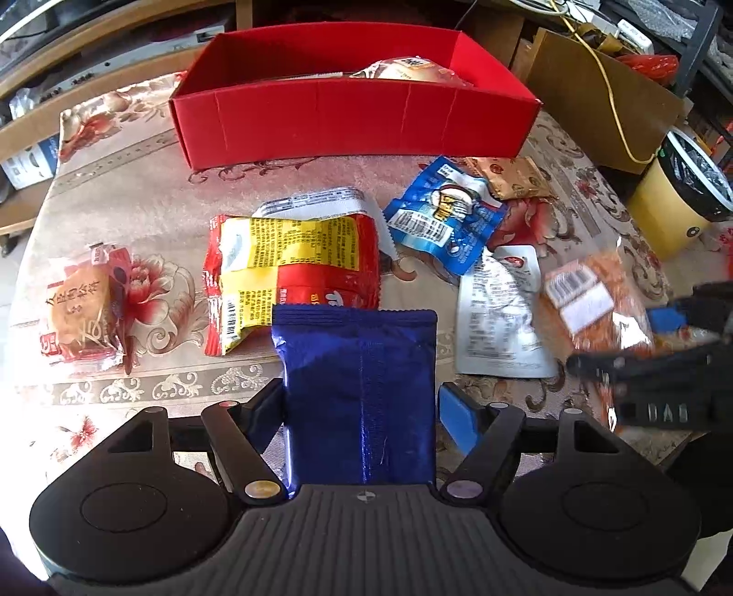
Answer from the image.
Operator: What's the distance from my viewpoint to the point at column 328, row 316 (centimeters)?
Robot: 13.7 centimeters.
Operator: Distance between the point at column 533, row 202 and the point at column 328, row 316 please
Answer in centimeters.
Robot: 20.9 centimeters.
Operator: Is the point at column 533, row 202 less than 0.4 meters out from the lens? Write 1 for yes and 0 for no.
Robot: 1
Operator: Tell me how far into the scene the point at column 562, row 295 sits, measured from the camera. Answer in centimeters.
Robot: 19.4 centimeters.
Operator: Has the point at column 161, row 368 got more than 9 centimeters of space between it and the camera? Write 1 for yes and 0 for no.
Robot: 1
